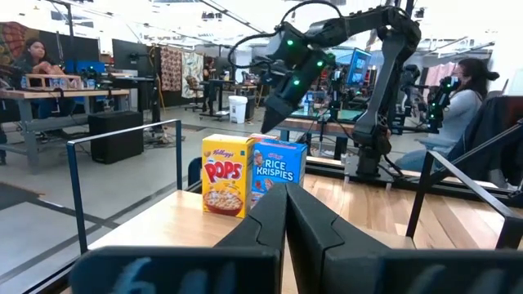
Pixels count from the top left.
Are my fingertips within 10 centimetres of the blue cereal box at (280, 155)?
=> no
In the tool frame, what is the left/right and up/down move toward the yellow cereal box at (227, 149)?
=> left by 6.4 centimetres; down by 7.9 centimetres
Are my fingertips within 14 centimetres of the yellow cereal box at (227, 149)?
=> no
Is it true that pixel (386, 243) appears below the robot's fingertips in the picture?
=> yes
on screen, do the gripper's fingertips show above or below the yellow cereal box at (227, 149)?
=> below
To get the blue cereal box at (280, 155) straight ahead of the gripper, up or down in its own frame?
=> down
